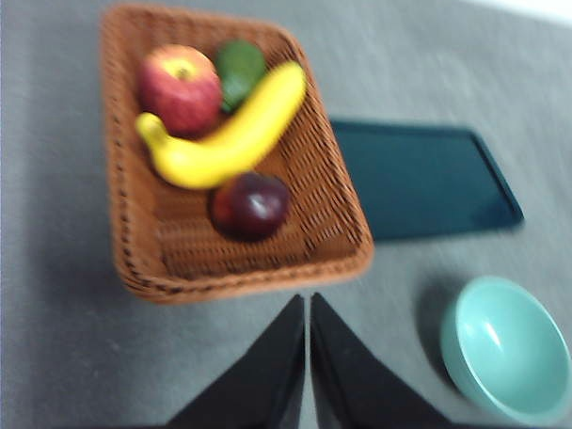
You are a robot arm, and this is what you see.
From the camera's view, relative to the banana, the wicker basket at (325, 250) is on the right.
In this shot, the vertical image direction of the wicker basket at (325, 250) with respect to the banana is down.
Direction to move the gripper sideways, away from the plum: right.
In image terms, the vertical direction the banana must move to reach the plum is down.
